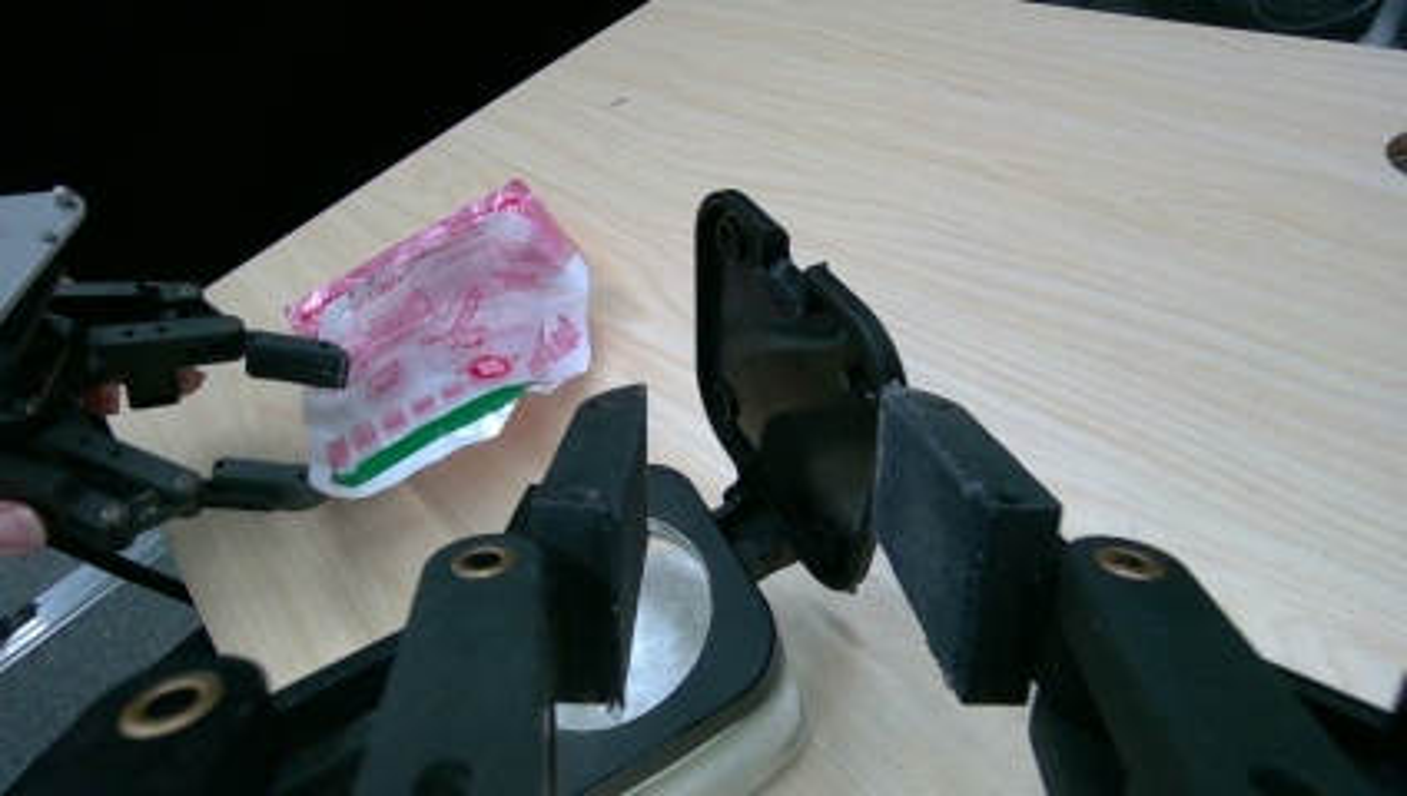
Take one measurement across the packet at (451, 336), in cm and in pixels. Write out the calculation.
Actual size ≈ 15.2 cm
Opposite edges: (308, 418), (581, 262)
Size in pixels = √((581 - 308)² + (418 - 262)²) = 314 px
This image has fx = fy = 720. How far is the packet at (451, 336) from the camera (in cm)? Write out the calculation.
Depth = focal length × actual size / size in pixels = 720 × 15.2 / 314 = 34.9 cm
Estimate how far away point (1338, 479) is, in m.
0.242
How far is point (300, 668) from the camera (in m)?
0.285
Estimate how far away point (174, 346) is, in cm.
28.4
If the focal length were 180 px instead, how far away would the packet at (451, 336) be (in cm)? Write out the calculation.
Depth = focal length × actual size / size in pixels = 180 × 15.2 / 314 = 8.7 cm
